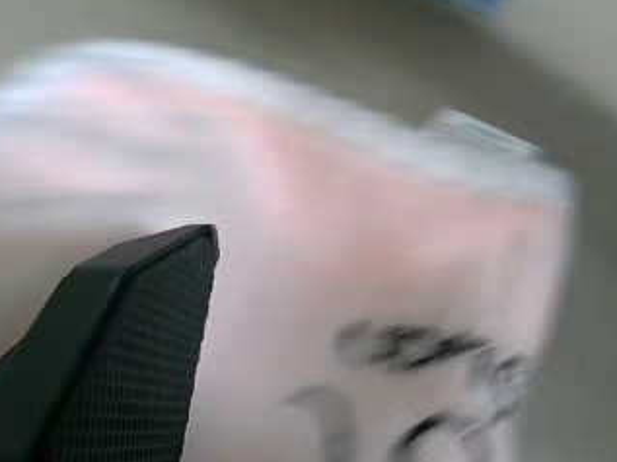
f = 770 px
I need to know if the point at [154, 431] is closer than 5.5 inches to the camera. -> yes
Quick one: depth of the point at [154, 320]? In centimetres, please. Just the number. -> 8.4
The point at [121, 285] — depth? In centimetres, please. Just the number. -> 7.8
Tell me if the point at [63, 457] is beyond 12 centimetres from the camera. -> no
